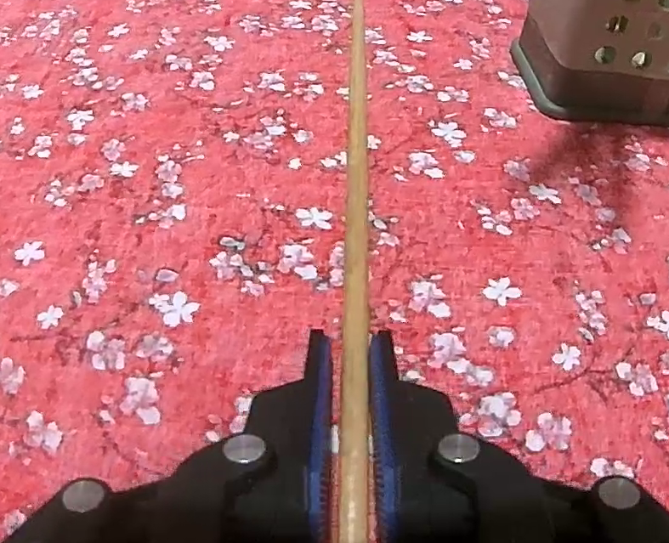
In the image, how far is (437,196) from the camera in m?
0.163

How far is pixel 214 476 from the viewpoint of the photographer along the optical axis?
0.075 m

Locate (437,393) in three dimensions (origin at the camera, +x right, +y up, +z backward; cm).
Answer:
(2.0, -2.4, -9.7)

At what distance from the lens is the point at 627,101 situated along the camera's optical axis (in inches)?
7.19

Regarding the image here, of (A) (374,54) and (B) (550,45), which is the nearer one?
(B) (550,45)

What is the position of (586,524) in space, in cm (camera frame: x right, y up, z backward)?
(3.8, -4.0, -6.8)

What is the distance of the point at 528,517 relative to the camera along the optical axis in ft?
0.213

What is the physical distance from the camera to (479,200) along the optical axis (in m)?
0.163

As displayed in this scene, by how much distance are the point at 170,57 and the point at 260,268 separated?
0.119 metres

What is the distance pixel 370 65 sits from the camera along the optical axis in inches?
7.95

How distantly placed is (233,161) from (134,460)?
0.100 metres

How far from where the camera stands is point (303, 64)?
202 mm

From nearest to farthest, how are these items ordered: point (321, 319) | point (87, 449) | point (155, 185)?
point (87, 449) → point (321, 319) → point (155, 185)

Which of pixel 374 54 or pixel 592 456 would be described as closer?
pixel 592 456

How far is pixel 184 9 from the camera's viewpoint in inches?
8.97

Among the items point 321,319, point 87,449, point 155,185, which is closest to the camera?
point 87,449

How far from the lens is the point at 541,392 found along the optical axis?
127mm

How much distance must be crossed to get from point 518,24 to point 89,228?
21.5 cm

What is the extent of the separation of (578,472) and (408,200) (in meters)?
0.095

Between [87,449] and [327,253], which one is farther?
[327,253]

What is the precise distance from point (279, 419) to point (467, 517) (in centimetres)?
3.8

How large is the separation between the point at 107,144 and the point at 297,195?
0.246ft

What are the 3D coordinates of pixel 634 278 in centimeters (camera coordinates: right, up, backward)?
(9.4, -0.4, -14.6)
